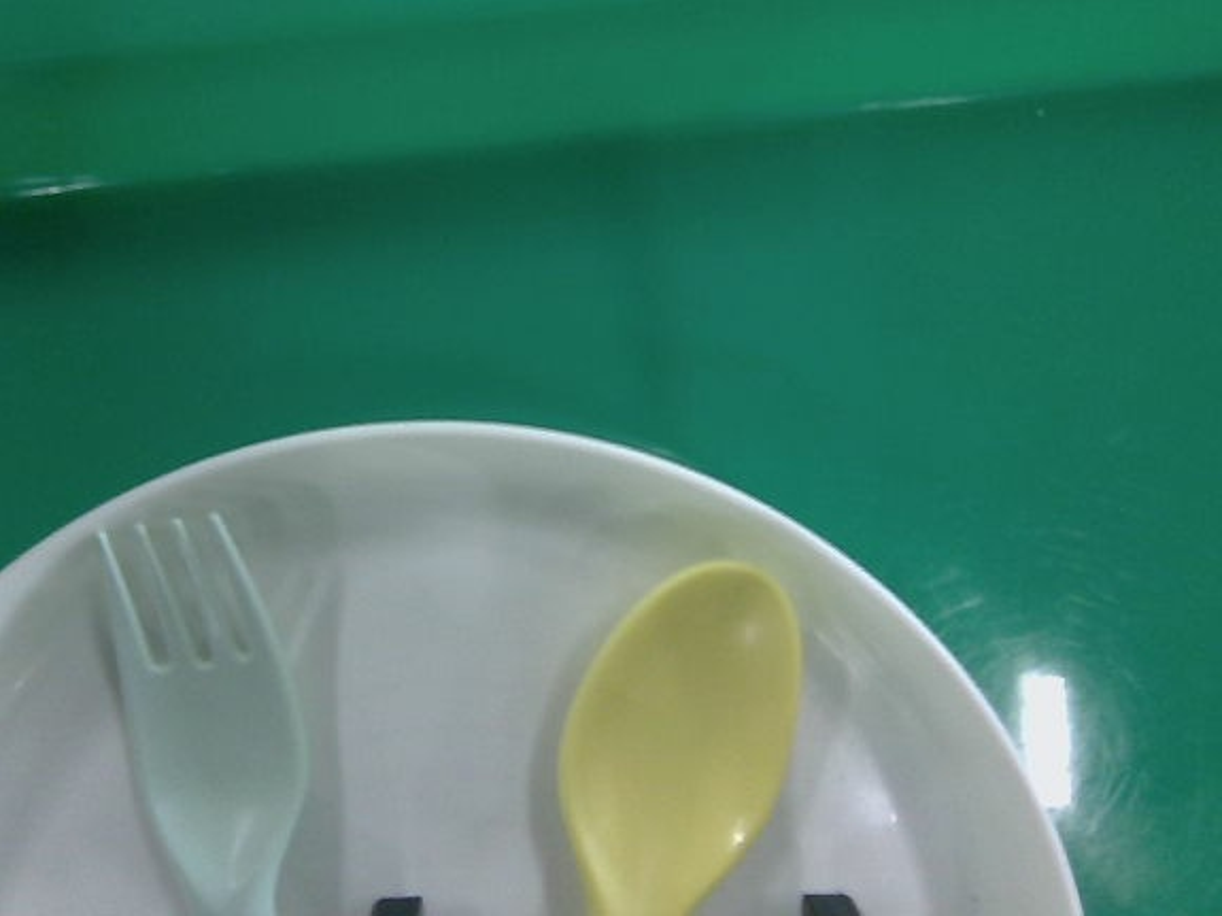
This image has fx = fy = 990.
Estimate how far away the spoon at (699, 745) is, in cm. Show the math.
Physical size ≈ 3.4 cm
Edges: (565, 716), (789, 765)
Apparent size = √((789 - 565)² + (765 - 716)²) = 229 px
Depth = focal length · physical size / apparent size = 990 · 3.4 / 229 = 14.7 cm
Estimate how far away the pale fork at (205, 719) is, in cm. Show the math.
Physical size ≈ 2.5 cm
Edges: (127, 732), (297, 704)
Apparent size = √((297 - 127)² + (732 - 704)²) = 172 px
Depth = focal length · physical size / apparent size = 990 · 2.5 / 172 = 14.4 cm
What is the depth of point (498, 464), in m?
0.141
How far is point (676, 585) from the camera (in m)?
0.146
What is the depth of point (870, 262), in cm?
15.5
